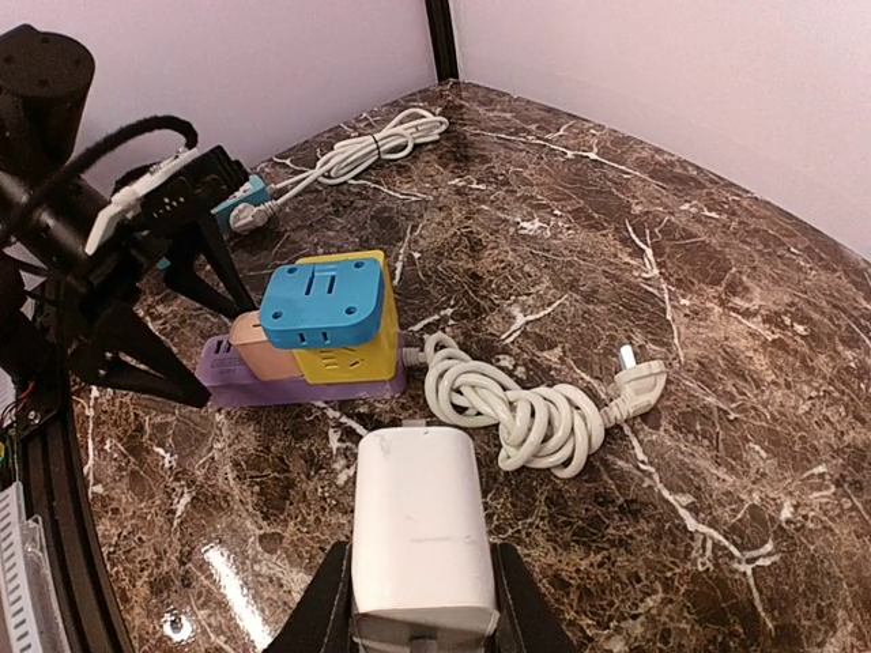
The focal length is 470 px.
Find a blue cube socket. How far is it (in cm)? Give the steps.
Position in the image: (319, 305)
Opposite edges: (260, 310), (383, 300)
Size in the image = sqrt((383 - 260)^2 + (310 - 300)^2) = 123 px
Actual size: about 6.7 cm
Depth = focal length * actual size / size in the image = 470 * 6.7 / 123 = 25.6 cm
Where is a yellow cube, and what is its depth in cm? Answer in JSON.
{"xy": [370, 361], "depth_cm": 27.2}
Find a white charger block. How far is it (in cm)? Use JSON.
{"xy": [422, 565], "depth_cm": 7.6}
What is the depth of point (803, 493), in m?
0.218
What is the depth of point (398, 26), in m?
0.675
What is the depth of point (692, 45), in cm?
40.9
